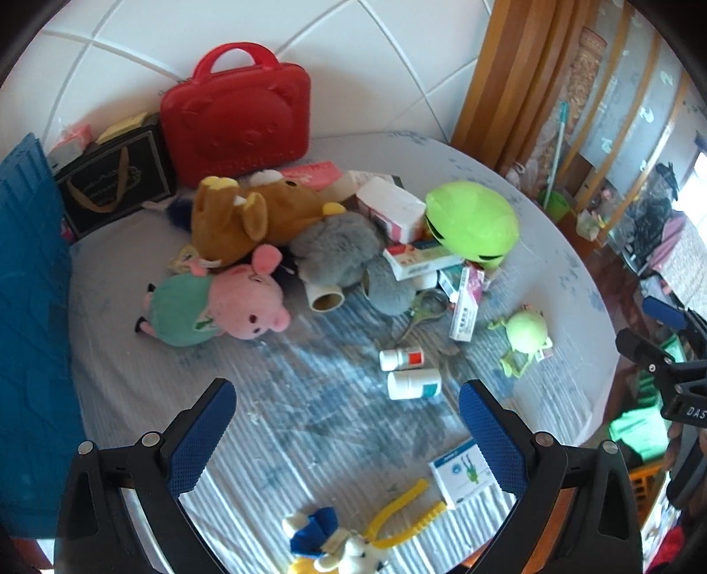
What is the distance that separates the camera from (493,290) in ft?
1.38

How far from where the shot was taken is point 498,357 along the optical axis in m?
0.35

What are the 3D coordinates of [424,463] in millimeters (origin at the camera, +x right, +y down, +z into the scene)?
(90, 190, 269)

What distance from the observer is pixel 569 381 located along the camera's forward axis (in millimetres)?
339

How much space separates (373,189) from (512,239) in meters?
0.19

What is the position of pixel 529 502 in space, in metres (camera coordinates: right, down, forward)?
(0.045, 0.049, 0.041)

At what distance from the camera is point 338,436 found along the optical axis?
0.918 ft

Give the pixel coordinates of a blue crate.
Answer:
[31, 331]

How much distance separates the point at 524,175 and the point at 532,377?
113.1cm

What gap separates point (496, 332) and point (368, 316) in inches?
8.13

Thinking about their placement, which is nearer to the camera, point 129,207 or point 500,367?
point 500,367

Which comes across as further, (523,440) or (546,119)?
(546,119)

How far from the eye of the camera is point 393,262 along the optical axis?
0.33 meters

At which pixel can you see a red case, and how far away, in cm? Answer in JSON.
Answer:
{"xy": [239, 119], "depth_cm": 38.0}

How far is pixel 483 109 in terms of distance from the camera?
66.3cm

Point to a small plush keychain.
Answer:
(336, 548)

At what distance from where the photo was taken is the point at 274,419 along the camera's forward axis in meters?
0.28

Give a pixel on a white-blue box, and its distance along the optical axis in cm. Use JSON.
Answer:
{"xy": [464, 475], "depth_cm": 24.7}

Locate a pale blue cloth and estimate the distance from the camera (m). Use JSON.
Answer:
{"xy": [309, 420], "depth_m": 0.286}

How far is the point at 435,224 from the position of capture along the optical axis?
32.7 centimetres

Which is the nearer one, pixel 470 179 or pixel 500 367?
pixel 500 367

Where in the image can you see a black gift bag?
[115, 181]

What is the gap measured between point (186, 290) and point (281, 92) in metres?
0.39
